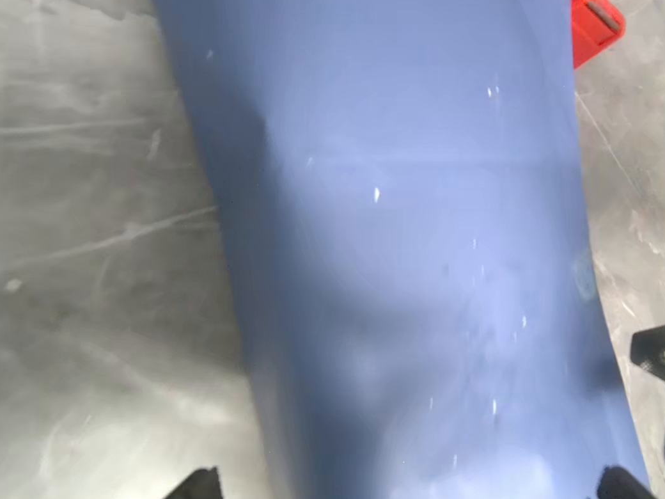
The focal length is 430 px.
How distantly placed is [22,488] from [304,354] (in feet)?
0.33

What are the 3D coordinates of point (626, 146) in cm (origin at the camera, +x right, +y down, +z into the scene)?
(26.1, -8.7, 34.0)

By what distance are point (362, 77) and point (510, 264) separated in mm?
76

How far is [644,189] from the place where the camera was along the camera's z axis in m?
0.35

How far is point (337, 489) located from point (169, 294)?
0.308 feet

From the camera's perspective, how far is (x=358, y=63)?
12.4 centimetres

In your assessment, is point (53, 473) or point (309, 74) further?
point (53, 473)

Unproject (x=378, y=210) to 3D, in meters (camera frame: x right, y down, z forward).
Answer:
(0.014, -0.010, 0.122)

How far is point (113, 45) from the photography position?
17.5 cm

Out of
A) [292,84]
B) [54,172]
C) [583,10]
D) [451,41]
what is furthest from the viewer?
[583,10]

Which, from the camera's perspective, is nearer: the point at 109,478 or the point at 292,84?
the point at 292,84

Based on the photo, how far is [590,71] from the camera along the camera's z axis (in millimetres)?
325

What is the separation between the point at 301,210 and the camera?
116 millimetres

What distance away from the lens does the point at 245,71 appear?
118mm

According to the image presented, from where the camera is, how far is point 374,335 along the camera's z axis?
0.388 feet

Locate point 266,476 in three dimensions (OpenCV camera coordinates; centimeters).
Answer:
(-2.5, 8.5, 18.0)

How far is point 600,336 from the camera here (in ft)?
0.53

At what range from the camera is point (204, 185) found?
0.18 metres

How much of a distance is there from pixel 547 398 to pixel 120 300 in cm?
15.4

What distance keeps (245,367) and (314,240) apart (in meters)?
0.08

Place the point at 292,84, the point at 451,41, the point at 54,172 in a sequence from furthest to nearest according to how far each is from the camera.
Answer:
the point at 54,172, the point at 451,41, the point at 292,84

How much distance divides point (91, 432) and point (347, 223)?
11.0 centimetres

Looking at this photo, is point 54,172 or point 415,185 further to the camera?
point 54,172
